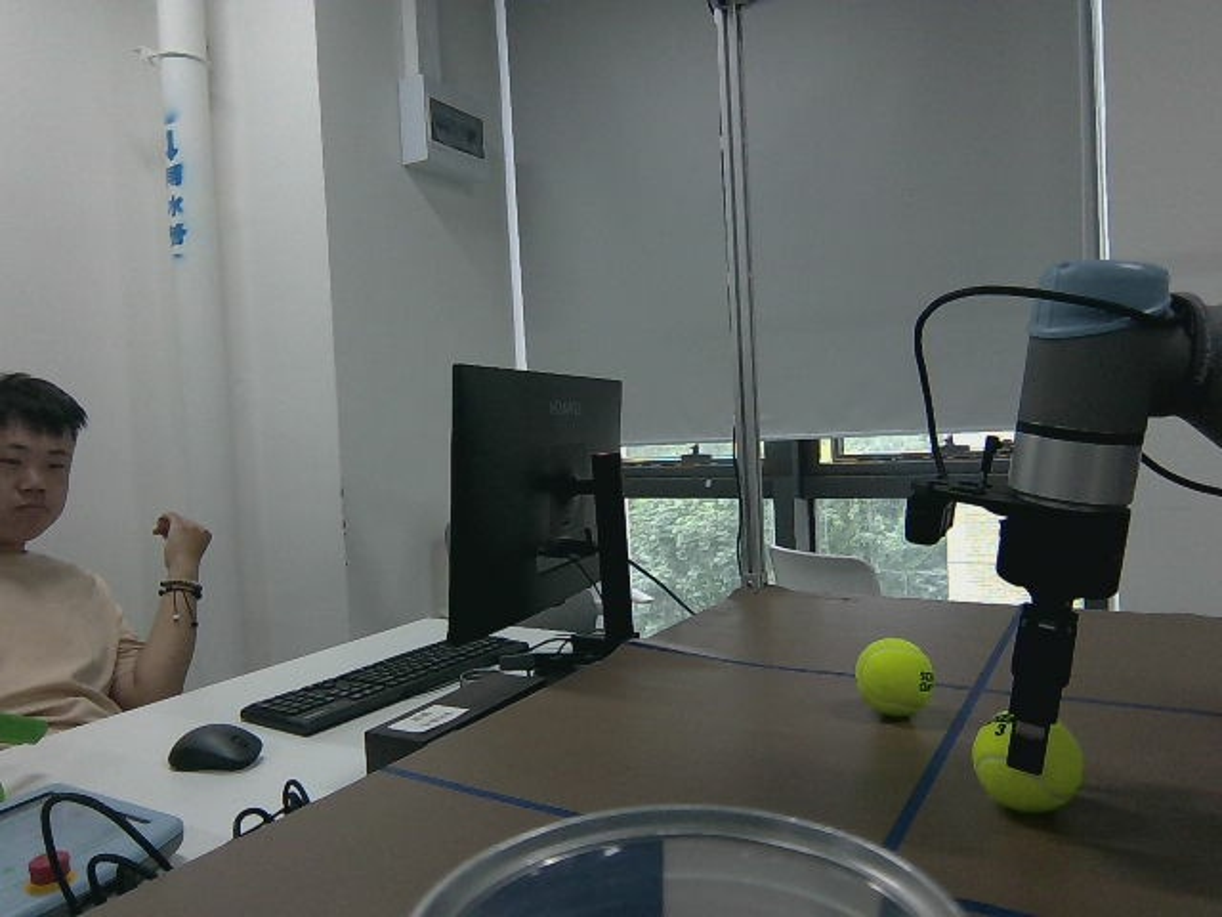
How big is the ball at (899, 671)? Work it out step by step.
True size ~ 6.6 cm
Edge pixels: (868, 703), (921, 650)
Size in pixels = sqrt((921 - 868)**2 + (703 - 650)**2) = 75 px
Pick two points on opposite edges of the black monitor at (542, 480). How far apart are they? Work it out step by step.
True size ~ 31.4 cm
Edge pixels: (540, 611), (545, 372)
Size in pixels = sqrt((545 - 540)**2 + (611 - 372)**2) = 239 px
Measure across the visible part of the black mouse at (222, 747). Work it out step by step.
True size ~ 9.9 cm
Edge pixels: (172, 747), (260, 747)
Size in pixels = 260 - 172 = 88 px
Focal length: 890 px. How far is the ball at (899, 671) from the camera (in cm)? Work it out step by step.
Distance = focal length * true size / size in pixels = 890 * 6.6 / 75 = 78.3 cm
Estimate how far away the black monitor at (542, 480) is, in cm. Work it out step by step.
Distance = focal length * true size / size in pixels = 890 * 31.4 / 239 = 116.9 cm
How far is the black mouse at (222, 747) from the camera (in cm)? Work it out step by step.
Distance = focal length * true size / size in pixels = 890 * 9.9 / 88 = 100.1 cm
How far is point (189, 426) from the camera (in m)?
2.341
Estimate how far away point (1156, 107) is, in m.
2.067
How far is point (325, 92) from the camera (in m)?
2.254
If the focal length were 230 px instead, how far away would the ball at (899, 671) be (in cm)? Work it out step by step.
Distance = focal length * true size / size in pixels = 230 * 6.6 / 75 = 20.2 cm
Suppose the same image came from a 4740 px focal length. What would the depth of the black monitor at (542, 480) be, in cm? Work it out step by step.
Distance = focal length * true size / size in pixels = 4740 * 31.4 / 239 = 622.7 cm
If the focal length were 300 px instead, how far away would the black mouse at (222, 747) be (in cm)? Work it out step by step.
Distance = focal length * true size / size in pixels = 300 * 9.9 / 88 = 33.8 cm
